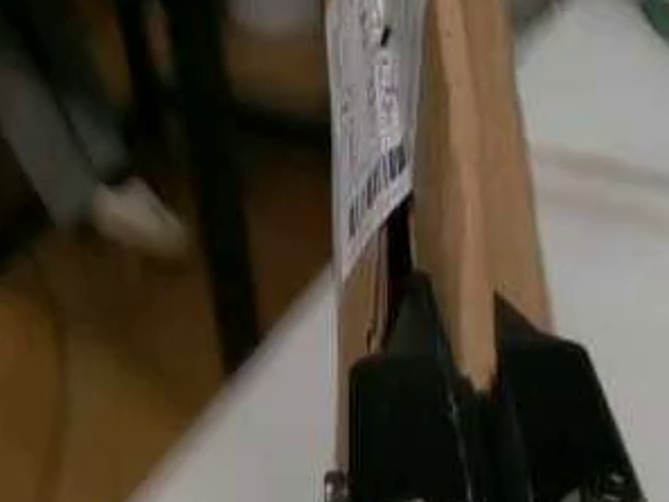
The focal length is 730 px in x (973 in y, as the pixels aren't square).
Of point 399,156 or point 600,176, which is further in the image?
point 600,176

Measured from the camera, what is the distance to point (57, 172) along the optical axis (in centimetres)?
167.3

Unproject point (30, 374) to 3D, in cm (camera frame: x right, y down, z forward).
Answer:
(-65.6, 20.4, 160.2)

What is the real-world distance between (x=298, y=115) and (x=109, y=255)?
0.658 meters

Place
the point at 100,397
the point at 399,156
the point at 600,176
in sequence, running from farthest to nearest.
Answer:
the point at 100,397 → the point at 600,176 → the point at 399,156

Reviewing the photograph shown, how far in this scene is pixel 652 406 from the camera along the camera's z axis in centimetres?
29.8

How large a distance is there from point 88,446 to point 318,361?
48.22 inches

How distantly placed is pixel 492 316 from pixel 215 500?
7.66 inches

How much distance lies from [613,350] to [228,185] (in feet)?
2.484

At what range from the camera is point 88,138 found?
1.663 metres

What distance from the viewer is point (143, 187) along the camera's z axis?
1.721 meters

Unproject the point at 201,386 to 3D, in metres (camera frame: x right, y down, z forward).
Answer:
(-0.274, 0.214, 1.523)

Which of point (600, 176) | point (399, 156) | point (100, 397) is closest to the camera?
point (399, 156)

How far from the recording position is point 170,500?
11.45 inches

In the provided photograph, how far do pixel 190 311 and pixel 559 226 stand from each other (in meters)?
1.381

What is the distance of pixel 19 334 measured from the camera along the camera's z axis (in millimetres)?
1702

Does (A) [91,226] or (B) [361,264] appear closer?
(B) [361,264]

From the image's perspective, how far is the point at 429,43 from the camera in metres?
0.142

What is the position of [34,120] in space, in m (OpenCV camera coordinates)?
(-0.645, -0.208, 1.629)

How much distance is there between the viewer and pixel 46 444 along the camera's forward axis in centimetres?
145.8

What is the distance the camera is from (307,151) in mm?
2116

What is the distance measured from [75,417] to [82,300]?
31.4 centimetres
